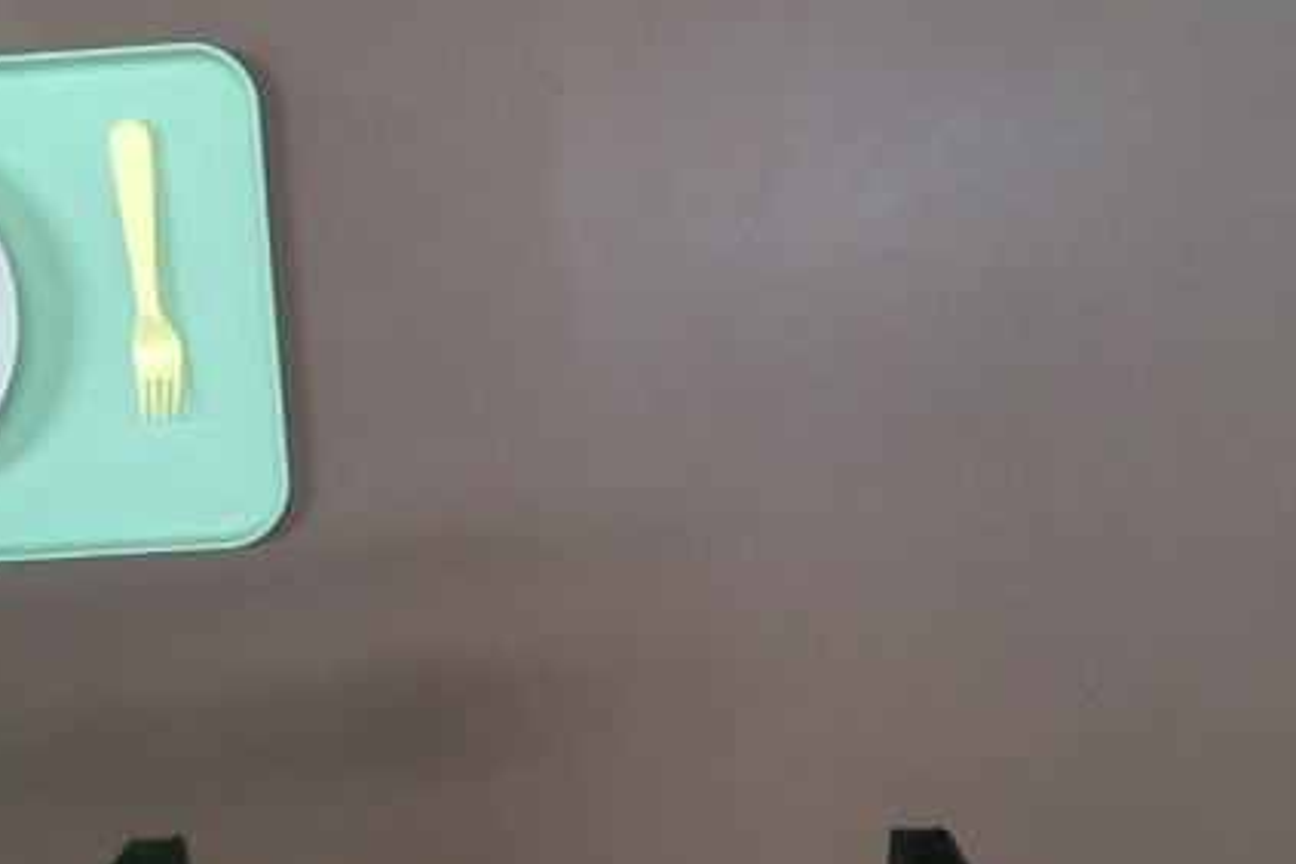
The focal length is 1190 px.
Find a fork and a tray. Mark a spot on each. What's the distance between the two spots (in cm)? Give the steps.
Fork: pixel (160, 353), depth ≈ 62.8 cm
Tray: pixel (72, 476), depth ≈ 63.5 cm
Offset in the image plane ≈ 8.3 cm
Depth offset = 63.5 − 62.8 = 0.7 cm
Distance = √(offset in the image plane² + depth offset²) = √(8.3² + 0.7²) = 8.3 cm
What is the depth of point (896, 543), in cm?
63.2
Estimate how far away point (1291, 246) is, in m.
0.617
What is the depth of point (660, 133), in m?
0.619
